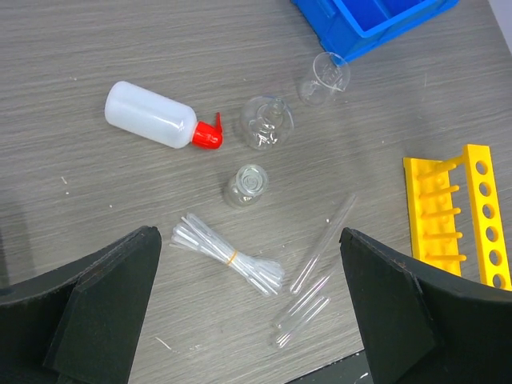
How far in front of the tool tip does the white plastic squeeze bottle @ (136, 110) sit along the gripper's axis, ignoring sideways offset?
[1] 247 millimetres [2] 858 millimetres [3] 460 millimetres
1
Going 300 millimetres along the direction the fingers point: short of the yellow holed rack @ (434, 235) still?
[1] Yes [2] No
2
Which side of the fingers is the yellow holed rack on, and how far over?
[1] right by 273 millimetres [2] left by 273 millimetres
1
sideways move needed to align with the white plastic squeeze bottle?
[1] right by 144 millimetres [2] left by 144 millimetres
2
